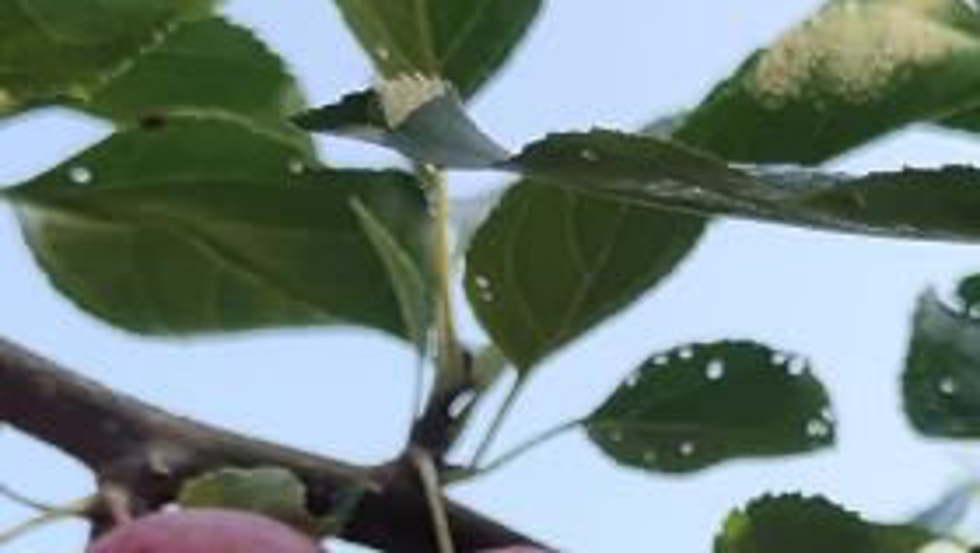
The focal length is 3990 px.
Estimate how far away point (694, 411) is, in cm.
54.8
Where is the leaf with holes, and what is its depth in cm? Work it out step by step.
Location: (715, 411)
Edge pixels: (582, 425), (827, 397)
Size in the image = √((827 − 582)² + (425 − 397)²) = 247 px
Actual size ≈ 3.3 cm
Depth = focal length × actual size ÷ size in the image = 3990 × 3.3 ÷ 247 = 53.3 cm
